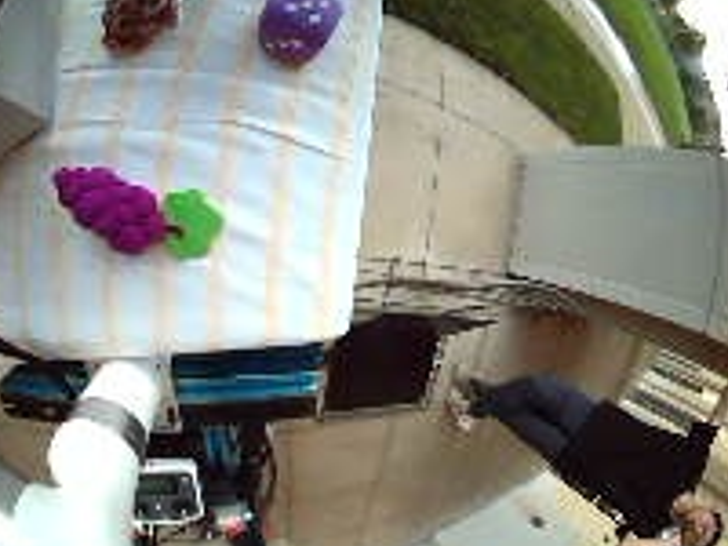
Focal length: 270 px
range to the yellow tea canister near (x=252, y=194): not visible
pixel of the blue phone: no blue phone visible
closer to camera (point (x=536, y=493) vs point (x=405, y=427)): point (x=405, y=427)
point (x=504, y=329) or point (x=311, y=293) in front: point (x=311, y=293)
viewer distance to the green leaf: 0.26 m
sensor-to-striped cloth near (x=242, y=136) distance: 0.27 m
